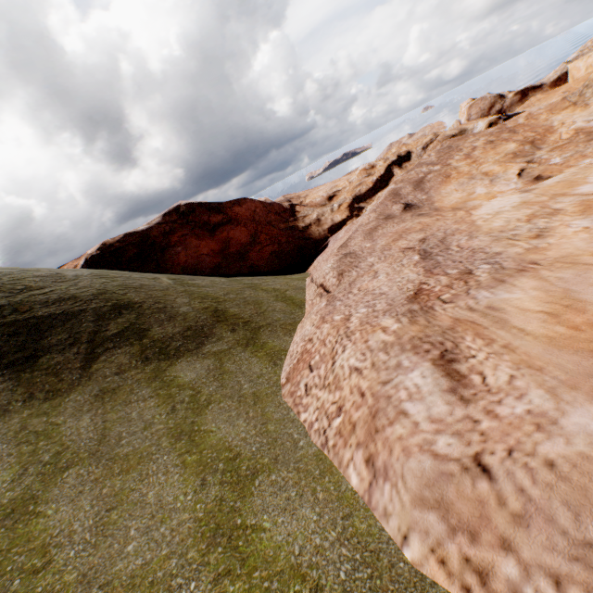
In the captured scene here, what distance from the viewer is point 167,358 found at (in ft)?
34.0

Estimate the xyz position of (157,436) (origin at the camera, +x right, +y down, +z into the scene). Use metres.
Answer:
(-3.35, 3.37, 7.11)

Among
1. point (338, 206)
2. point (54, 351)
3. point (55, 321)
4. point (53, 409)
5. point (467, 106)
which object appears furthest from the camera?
point (467, 106)

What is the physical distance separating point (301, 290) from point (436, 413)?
11.3 m

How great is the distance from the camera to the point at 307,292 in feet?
49.0

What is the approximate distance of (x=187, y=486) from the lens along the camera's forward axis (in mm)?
5551

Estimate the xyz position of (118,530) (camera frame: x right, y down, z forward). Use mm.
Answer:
(-2970, 3896, 4938)

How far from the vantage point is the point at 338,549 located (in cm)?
384

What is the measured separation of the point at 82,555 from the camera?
463 centimetres

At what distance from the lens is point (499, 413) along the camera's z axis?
4.16m

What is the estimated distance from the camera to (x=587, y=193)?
30.6ft

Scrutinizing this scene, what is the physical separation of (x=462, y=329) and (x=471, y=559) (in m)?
3.78

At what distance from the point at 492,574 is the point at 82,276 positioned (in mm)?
18591

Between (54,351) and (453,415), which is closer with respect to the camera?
(453,415)

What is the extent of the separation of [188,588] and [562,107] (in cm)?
3386

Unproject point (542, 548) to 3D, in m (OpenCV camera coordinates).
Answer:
(2.50, 2.56, 3.01)

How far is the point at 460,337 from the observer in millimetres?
5723

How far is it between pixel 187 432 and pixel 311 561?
14.3 ft

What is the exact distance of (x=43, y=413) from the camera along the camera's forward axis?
826 cm

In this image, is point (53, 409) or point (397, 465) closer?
point (397, 465)

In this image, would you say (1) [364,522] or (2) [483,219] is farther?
(2) [483,219]

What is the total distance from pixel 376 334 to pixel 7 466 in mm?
8959

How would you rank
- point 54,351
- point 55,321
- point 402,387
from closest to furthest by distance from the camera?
point 402,387 → point 54,351 → point 55,321
